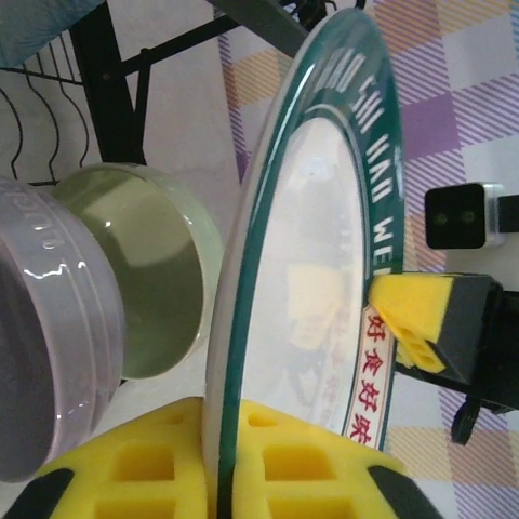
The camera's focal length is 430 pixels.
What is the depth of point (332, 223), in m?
0.178
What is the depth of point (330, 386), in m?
0.199
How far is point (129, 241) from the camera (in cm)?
31.4
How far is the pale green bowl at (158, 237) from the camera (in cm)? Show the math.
Physical span ≈ 12.9 cm
Edge pixels: (116, 165), (189, 352)
Apparent span = √((189 - 116)² + (352 - 165)²) = 201 px
Depth = focal length · physical span / apparent span = 430 · 12.9 / 201 = 27.6 cm
